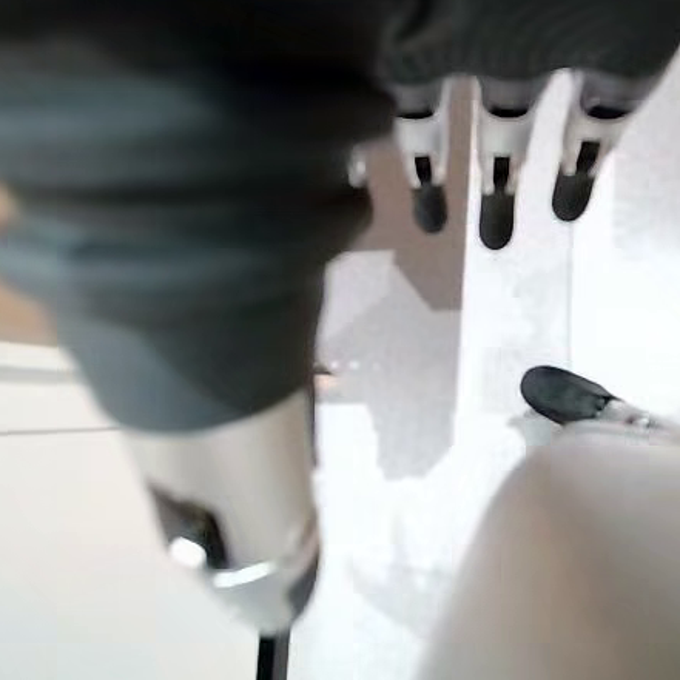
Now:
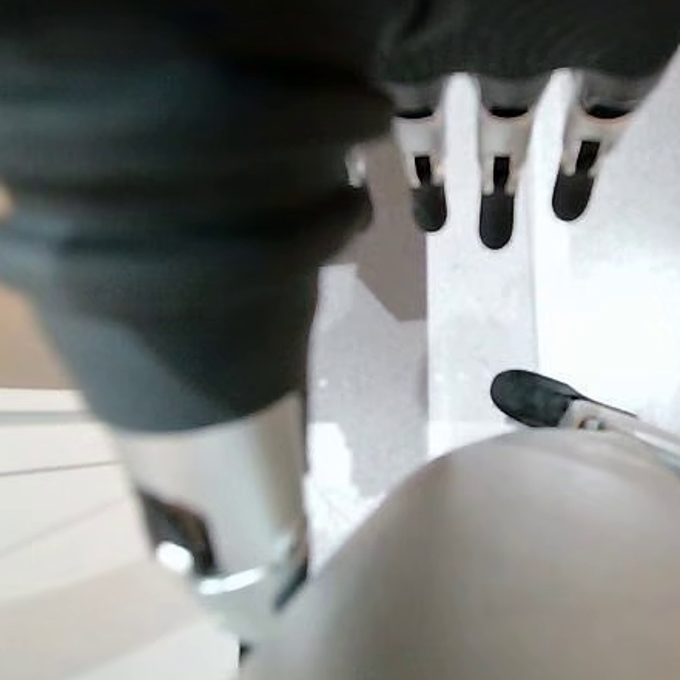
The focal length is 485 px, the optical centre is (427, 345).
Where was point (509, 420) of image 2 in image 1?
[538, 416]
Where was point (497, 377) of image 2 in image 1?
[527, 372]
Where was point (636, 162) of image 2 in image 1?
out of view
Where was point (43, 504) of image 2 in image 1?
[92, 459]
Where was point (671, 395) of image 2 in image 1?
out of view
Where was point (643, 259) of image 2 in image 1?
out of view
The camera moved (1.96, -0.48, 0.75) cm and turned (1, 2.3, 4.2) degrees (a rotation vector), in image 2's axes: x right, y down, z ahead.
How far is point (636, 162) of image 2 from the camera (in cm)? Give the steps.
Match in image 1: out of view, so can't triangulate
Estimated depth ≈ 66.4 cm
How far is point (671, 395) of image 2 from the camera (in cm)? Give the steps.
Match in image 1: out of view, so can't triangulate
Estimated depth ≈ 61.1 cm
